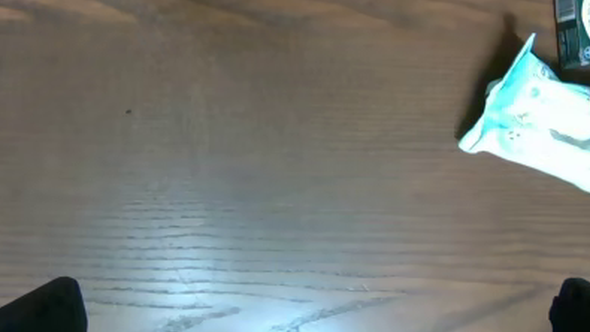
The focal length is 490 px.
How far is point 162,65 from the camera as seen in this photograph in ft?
0.986

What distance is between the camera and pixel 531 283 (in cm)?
34.8

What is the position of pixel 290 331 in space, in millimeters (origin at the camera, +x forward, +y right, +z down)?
(330, -3, 109)

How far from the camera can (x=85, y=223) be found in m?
0.306

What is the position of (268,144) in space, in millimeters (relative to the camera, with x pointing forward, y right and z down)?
(314, -17, -14)

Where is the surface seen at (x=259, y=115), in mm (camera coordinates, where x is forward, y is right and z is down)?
(311, -23, -32)

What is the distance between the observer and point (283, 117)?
1.027 ft

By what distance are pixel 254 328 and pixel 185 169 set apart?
11.4 centimetres

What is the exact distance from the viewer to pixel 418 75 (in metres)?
0.320

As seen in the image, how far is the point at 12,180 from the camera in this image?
29.8 cm

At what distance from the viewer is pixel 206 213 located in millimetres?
314

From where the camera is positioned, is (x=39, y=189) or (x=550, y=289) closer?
(x=39, y=189)

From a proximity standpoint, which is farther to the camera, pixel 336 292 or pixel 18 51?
pixel 336 292

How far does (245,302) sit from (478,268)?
6.43 inches

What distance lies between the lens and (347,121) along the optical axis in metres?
0.318

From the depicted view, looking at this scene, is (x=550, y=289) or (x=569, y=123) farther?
(x=550, y=289)

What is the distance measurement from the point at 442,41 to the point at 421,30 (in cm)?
1.6

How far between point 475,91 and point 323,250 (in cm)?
15.0

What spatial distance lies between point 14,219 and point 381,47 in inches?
9.95

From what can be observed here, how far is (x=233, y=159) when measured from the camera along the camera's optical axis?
12.30 inches

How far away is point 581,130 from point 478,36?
0.296 ft
